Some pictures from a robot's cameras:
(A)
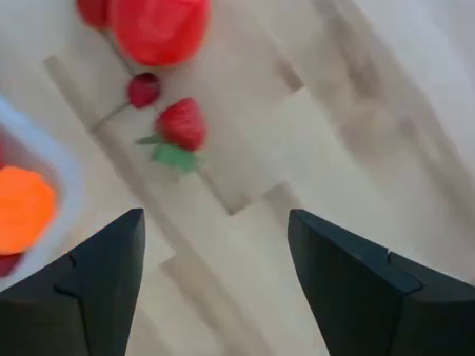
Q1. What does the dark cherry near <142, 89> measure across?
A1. 2.0 cm

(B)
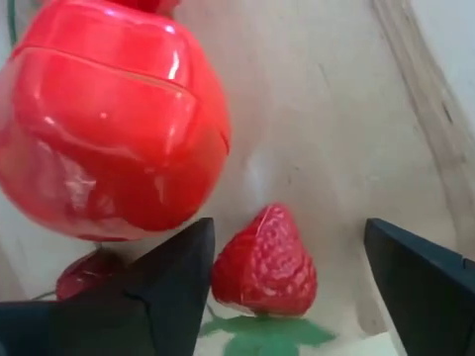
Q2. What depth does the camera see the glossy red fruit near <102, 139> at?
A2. 5.6 cm

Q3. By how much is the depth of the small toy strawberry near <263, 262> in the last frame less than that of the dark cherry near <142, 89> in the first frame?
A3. 11.4 cm

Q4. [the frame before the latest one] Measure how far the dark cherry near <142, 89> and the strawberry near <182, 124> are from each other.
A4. 3.4 cm

